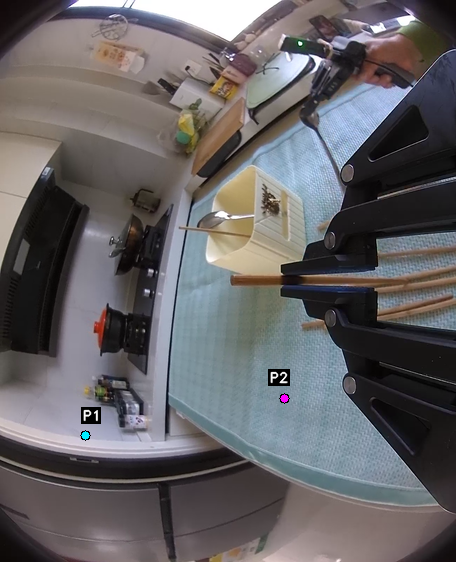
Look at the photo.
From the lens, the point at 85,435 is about 47 cm away.
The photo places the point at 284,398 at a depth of 32 cm.
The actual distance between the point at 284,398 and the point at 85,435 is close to 70 cm.
